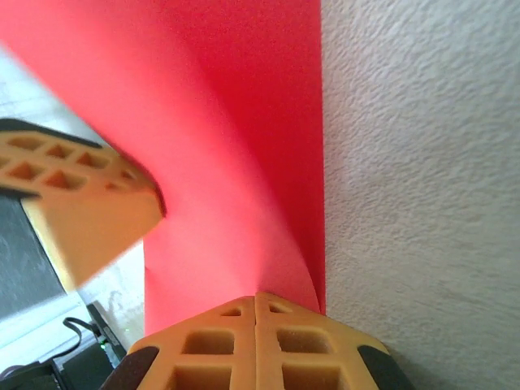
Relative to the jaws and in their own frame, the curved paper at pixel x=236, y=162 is 0.006m to the left, 0.046m up and 0.001m back.
